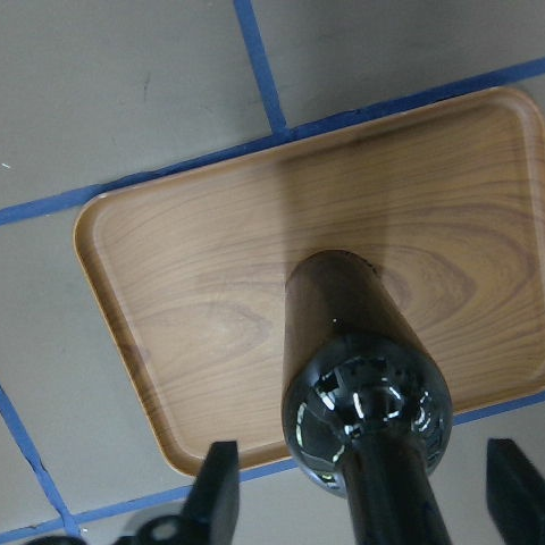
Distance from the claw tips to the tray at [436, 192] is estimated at 9 inches.
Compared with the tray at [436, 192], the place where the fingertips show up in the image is lower.
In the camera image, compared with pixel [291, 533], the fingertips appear higher.
